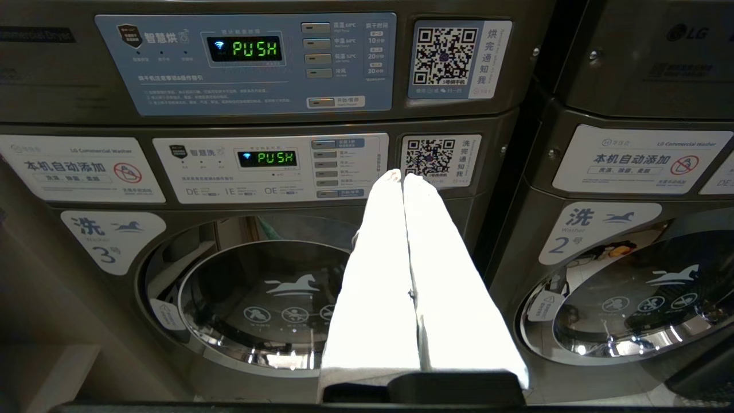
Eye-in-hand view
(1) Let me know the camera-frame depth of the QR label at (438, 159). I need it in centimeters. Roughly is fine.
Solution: 50
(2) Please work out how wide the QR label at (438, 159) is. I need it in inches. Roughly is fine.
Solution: 4
